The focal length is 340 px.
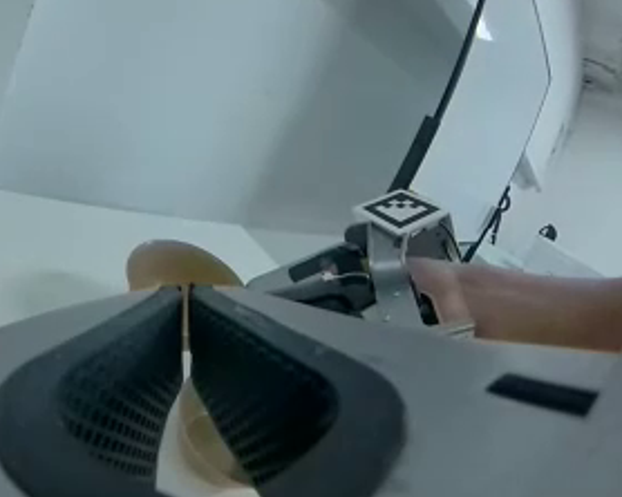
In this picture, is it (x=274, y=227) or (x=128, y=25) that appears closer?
(x=128, y=25)

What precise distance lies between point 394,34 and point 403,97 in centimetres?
25.5

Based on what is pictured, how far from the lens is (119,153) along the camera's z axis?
602mm

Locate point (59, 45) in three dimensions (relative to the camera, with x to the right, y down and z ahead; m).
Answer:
(-0.413, -0.326, 0.388)

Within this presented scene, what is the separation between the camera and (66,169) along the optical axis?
54.1 centimetres

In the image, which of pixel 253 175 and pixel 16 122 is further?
pixel 253 175

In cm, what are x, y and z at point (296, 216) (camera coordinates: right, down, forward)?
(-4.5, -10.4, 114.7)

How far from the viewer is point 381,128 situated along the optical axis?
1198 mm

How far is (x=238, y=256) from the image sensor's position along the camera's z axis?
613mm

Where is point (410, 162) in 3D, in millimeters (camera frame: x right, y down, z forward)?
(229, -181, 785)

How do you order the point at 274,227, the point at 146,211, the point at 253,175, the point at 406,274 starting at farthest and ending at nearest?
the point at 274,227, the point at 253,175, the point at 146,211, the point at 406,274

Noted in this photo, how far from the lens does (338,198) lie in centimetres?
126.0

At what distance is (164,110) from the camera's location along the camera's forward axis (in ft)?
2.003

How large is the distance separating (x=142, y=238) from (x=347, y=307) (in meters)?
0.333

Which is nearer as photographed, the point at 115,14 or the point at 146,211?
the point at 115,14

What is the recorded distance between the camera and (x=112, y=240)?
0.431 metres

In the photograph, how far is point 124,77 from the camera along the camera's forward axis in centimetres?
50.7

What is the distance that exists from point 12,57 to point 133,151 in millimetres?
373

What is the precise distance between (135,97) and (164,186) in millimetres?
238

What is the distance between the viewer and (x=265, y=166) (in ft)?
3.002

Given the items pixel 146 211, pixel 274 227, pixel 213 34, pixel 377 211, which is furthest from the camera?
pixel 274 227

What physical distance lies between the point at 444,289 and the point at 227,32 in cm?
62.4

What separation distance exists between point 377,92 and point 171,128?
2.353ft
